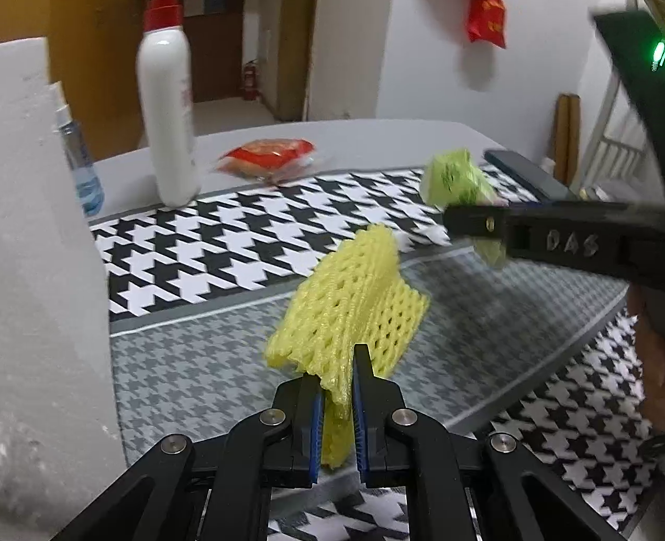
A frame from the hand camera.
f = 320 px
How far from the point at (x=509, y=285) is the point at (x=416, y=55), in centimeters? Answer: 127 centimeters
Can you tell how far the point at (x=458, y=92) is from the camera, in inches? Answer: 50 inches
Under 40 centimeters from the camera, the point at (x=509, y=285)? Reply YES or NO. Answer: YES
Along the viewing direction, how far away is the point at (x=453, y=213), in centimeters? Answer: 19 centimeters
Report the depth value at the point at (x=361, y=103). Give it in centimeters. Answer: 132 centimeters
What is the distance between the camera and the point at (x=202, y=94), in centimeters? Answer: 303 centimeters
